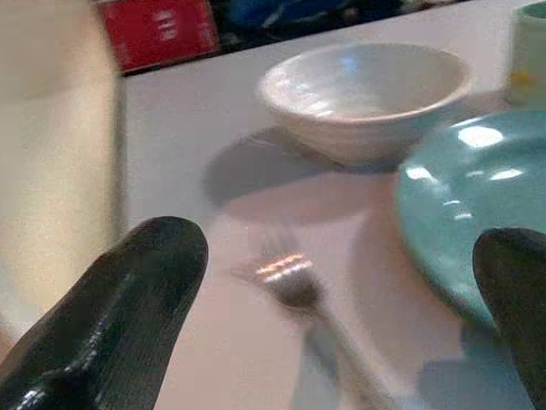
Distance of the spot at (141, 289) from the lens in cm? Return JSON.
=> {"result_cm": 7.3}
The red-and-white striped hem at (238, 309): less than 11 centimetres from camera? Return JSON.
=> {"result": null}
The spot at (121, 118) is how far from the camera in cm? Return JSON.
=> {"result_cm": 50.0}
